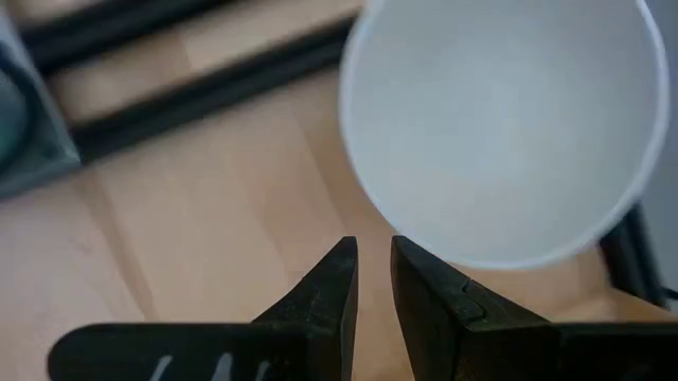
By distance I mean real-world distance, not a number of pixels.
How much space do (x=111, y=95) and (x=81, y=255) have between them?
10.0 cm

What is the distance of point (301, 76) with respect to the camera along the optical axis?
20.7cm

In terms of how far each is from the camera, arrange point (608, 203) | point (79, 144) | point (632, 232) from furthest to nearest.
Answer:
point (632, 232) > point (79, 144) > point (608, 203)

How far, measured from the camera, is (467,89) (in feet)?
0.693

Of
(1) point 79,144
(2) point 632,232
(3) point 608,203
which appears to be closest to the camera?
(3) point 608,203

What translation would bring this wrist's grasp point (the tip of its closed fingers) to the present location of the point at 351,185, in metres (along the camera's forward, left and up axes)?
(0.113, 0.004, 0.024)

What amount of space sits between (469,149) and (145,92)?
0.657 feet

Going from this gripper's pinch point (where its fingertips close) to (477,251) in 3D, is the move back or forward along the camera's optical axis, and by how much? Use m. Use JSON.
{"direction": "forward", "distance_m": 0.065}

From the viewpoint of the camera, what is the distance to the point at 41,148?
18.2 cm

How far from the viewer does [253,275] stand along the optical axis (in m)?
0.223

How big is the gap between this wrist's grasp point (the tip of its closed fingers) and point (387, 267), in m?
0.127

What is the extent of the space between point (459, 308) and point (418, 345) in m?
0.021

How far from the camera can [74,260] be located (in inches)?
8.31

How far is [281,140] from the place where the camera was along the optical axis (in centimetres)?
21.5

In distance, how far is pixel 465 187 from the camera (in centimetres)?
21.3

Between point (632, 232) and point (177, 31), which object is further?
point (632, 232)

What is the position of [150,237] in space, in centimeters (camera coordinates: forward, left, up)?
(21.3, 11.9, -2.7)

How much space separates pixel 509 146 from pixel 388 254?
10.2 centimetres

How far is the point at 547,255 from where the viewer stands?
16.6 cm

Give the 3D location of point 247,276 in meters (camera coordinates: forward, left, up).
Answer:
(0.223, 0.061, -0.054)

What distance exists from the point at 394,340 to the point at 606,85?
196 millimetres

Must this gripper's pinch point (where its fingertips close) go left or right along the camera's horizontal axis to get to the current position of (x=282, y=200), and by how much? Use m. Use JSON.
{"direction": "left", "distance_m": 0.048}

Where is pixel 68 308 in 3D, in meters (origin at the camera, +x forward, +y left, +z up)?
(0.214, 0.172, -0.072)

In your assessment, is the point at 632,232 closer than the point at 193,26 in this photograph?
No

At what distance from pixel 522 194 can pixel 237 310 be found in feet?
0.626

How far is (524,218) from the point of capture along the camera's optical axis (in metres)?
0.188

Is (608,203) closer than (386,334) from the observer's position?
Yes
